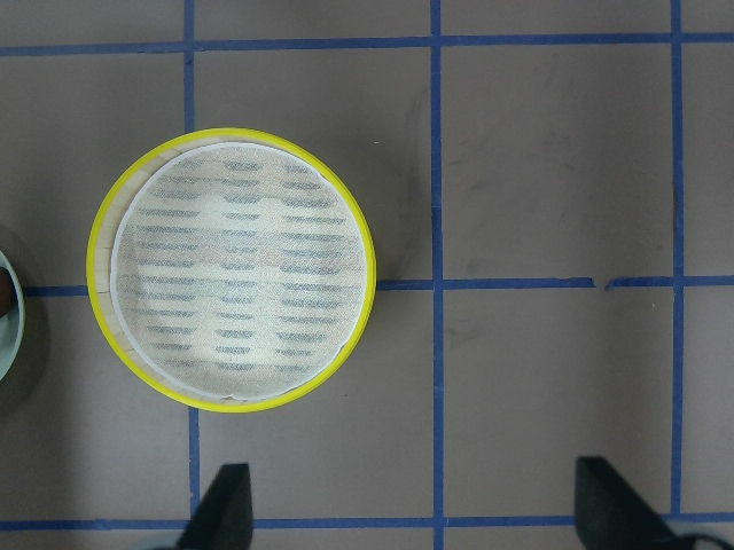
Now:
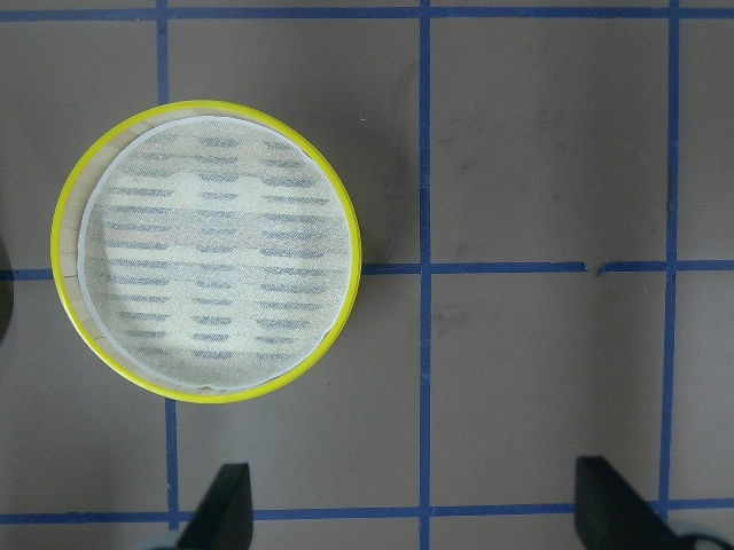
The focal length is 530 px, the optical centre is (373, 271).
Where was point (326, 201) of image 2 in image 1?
[342, 220]
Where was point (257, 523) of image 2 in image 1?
[276, 531]
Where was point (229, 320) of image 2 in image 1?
[251, 333]
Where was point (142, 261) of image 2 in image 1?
[170, 278]
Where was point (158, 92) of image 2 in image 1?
[185, 120]
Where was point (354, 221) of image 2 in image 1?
[369, 240]
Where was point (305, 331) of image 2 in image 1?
[322, 344]
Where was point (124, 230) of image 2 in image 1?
[154, 249]
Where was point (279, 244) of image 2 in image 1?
[298, 262]
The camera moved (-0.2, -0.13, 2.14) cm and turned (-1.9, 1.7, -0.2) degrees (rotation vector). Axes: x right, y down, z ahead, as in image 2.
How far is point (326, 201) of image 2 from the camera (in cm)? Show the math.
In image 1: (342, 220)
Lens distortion: small
Corrected for the turn = (342, 220) rotated by (1.9, -1.7, 0.2) degrees = (326, 202)
Parallax in y = 202 - 201 = 1 px, too small to triangulate
Depth ≈ 40.9 cm
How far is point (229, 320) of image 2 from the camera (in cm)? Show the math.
In image 1: (251, 333)
Lens distortion: small
Corrected for the turn = (251, 333) rotated by (1.9, -1.7, 0.2) degrees = (235, 315)
Parallax in x = 235 - 229 = 6 px, too small to triangulate
Depth ≈ 41.7 cm
